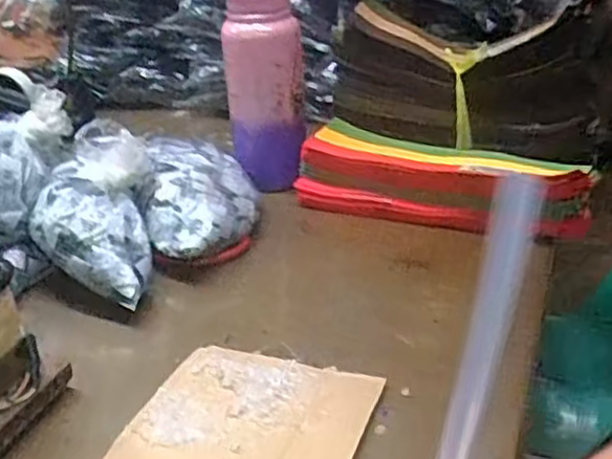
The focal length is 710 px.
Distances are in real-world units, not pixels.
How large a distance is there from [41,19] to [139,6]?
0.231 m

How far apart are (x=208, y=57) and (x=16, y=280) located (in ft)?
1.859

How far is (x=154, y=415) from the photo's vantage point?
516mm

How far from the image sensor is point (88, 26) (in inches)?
47.75

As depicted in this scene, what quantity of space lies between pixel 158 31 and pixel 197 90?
115 mm

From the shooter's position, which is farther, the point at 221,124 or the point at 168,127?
the point at 168,127

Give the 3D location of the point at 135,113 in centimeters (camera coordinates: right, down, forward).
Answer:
(-30.6, -20.8, 125.6)

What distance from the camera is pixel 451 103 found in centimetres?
82.0

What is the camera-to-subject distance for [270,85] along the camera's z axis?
81.2cm

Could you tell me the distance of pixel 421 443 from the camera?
494 mm

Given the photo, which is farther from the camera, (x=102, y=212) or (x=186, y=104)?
(x=186, y=104)

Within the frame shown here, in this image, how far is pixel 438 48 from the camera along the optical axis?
0.821 m

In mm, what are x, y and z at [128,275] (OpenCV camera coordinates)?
(-161, 41, 634)

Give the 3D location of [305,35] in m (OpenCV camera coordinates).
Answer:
(-0.001, -0.290, 1.054)

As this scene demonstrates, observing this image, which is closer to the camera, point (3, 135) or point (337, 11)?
point (3, 135)

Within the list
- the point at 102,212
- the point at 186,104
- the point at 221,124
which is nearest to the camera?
the point at 102,212

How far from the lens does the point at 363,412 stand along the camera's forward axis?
1.664ft

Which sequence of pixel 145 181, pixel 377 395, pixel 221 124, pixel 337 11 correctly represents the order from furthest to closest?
pixel 221 124 → pixel 337 11 → pixel 145 181 → pixel 377 395

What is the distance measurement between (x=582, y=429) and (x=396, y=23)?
1.878ft

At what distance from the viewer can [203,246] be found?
0.689 metres

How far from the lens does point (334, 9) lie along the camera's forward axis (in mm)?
962

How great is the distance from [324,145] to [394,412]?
37.9 cm

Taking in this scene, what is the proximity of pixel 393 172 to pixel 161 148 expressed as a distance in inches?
10.30
